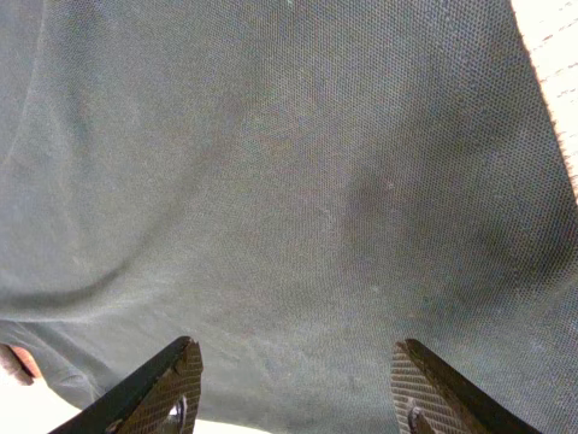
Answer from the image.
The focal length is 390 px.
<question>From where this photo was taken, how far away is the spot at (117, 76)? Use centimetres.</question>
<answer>~17.7 centimetres.</answer>
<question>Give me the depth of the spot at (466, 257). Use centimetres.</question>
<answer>~13.5 centimetres.</answer>
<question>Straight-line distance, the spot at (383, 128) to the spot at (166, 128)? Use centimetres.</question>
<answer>~10.1 centimetres.</answer>
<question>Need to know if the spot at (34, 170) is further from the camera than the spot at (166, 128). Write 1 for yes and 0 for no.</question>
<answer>1</answer>
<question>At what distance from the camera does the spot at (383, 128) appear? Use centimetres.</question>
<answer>~12.7 centimetres.</answer>
